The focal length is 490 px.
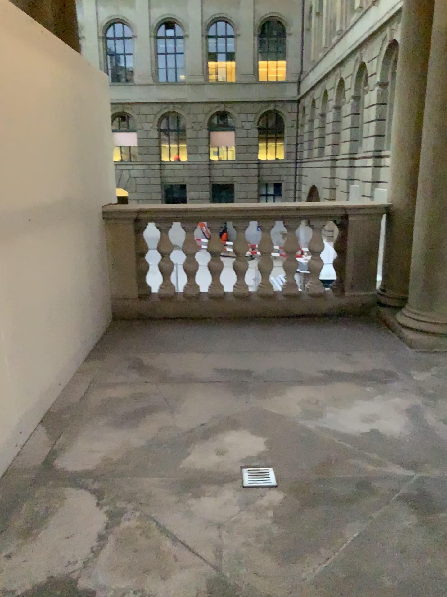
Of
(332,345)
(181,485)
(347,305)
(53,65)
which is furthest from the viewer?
(347,305)

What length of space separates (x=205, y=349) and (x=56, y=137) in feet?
5.68

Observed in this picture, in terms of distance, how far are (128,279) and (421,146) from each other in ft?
8.72

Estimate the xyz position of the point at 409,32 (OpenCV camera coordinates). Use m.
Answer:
(1.45, -2.00, 3.82)

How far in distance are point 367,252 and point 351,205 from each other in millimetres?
431

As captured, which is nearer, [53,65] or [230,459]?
[230,459]

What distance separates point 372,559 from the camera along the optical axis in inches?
66.8

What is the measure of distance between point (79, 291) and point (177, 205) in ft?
3.99

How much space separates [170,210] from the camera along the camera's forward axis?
4.21 metres

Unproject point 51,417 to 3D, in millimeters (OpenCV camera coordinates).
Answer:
(-913, 668, 2635)

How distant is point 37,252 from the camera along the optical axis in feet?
8.87

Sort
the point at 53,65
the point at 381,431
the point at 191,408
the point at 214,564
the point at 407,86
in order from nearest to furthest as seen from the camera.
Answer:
1. the point at 214,564
2. the point at 381,431
3. the point at 191,408
4. the point at 53,65
5. the point at 407,86

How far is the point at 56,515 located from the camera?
1.92m

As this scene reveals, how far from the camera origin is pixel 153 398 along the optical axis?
2.87 metres

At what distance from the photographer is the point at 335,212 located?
4.25m

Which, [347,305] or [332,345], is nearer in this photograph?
[332,345]

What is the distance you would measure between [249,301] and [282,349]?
0.89 metres

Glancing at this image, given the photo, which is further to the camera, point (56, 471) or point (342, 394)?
point (342, 394)

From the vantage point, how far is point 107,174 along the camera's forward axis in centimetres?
420

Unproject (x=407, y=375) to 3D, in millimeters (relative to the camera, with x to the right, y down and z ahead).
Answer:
(1186, 535, 3172)

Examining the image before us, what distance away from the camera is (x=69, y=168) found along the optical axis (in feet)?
10.9

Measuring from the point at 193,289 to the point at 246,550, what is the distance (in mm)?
2908

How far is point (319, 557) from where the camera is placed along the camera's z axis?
1.71m
